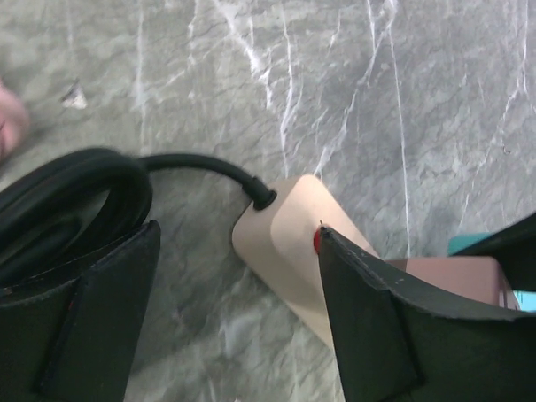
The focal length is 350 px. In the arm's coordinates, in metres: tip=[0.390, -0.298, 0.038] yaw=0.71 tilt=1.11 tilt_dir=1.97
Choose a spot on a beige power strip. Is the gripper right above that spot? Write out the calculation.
Beige power strip: pixel (273, 237)
Going straight down, the gripper lands at: (214, 233)
Offset right in the picture ≈ 0.011 m
Offset up in the picture ≈ -0.002 m
Picture right, in the arm's axes = (cos(yaw), sin(yaw)) = (cos(0.71), sin(0.71)) = (0.758, 0.652)
Picture up, in the arm's axes = (-sin(yaw), cos(yaw)) = (-0.652, 0.758)
Move = offset right × picture right + offset up × picture up = 0.011 × (0.758, 0.652) + (-0.002) × (-0.652, 0.758) = (0.010, 0.006) m
New position = tip + move = (0.390, -0.298) + (0.010, 0.006) = (0.400, -0.292) m
Length of the move = √(0.010² + 0.006²) = 0.012 m
Lined up (within 0.02 m)? 0.012 < 0.02, so yes
